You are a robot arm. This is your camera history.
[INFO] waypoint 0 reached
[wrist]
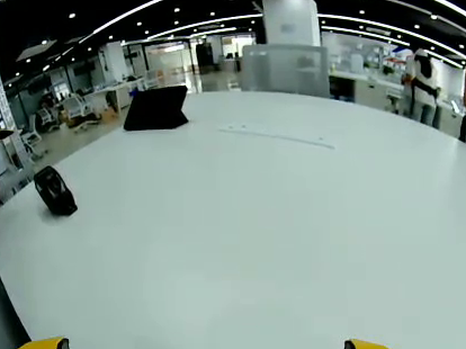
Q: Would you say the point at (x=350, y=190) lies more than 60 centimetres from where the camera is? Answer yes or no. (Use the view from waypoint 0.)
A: No
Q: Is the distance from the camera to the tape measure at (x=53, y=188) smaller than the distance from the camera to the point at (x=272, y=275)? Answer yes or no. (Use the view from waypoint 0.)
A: No
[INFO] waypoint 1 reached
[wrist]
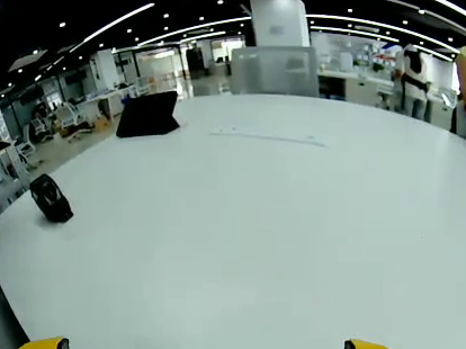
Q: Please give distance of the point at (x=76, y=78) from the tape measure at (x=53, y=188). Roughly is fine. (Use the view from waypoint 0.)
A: About 621 centimetres
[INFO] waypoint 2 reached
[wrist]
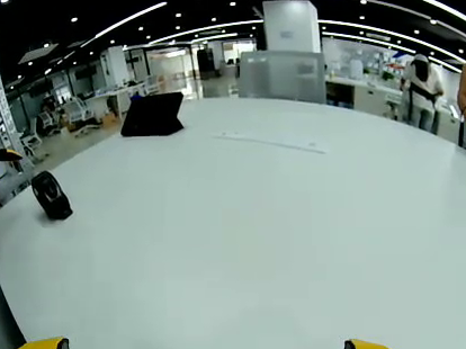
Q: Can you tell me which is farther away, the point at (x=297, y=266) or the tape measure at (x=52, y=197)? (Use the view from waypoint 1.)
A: The tape measure at (x=52, y=197)
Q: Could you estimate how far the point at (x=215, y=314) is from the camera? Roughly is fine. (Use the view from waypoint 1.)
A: About 19 centimetres
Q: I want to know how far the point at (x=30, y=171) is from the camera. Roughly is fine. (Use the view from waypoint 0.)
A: About 95 centimetres
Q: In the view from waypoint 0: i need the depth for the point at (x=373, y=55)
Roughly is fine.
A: About 345 centimetres
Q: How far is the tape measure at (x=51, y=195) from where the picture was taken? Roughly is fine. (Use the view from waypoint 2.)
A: About 35 centimetres
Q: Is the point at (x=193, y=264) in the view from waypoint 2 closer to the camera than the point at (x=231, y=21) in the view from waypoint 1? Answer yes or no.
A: Yes
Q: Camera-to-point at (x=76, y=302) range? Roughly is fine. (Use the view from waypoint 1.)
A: About 20 centimetres
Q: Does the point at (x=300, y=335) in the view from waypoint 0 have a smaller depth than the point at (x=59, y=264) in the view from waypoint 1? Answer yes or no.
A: Yes
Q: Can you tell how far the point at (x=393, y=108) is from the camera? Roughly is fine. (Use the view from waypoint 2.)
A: About 221 centimetres
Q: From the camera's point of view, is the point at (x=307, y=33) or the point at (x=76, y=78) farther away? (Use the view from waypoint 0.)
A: The point at (x=76, y=78)
